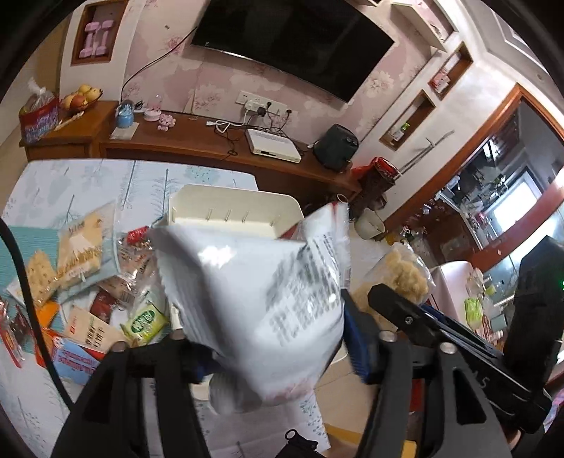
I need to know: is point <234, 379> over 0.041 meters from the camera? Yes
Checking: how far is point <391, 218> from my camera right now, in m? 1.82 meters.
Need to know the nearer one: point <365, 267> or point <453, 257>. Pretty sure it's point <365, 267>.
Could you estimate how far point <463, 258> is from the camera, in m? Around 2.11 meters.
